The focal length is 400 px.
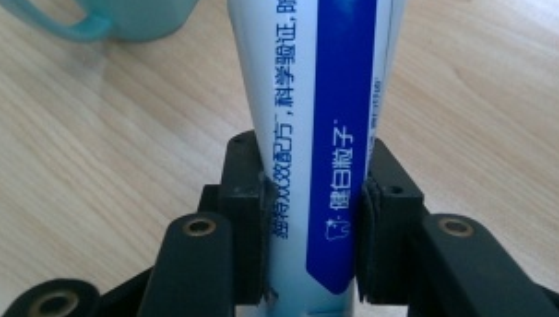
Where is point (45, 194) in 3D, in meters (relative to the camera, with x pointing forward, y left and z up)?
(0.200, 0.119, -0.018)

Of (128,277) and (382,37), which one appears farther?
(128,277)

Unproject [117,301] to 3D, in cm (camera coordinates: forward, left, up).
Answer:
(6.3, 2.5, -2.2)

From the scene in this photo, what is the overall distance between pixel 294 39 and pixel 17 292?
0.19 m

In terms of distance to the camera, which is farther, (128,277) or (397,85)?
(397,85)

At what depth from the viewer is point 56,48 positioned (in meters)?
0.23

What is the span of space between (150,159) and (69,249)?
0.06 m

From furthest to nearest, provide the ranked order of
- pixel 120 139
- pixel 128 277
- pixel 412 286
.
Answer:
pixel 120 139
pixel 128 277
pixel 412 286

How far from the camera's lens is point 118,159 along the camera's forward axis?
0.21m

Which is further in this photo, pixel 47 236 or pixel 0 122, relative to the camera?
pixel 0 122

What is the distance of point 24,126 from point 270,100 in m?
0.20

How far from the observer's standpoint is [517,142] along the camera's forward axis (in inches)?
8.07

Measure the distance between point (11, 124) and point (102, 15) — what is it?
7.9 centimetres

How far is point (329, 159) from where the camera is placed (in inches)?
2.97

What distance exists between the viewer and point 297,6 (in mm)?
67

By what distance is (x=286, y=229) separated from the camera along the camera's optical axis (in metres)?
0.08

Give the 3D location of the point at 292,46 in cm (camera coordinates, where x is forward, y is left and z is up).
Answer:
(6.9, -0.2, 2.0)

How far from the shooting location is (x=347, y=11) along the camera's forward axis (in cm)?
6.7

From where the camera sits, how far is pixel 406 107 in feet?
0.70

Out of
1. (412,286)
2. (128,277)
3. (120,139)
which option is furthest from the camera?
(120,139)

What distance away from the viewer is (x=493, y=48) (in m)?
0.23

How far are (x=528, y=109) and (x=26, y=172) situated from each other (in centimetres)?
26.4
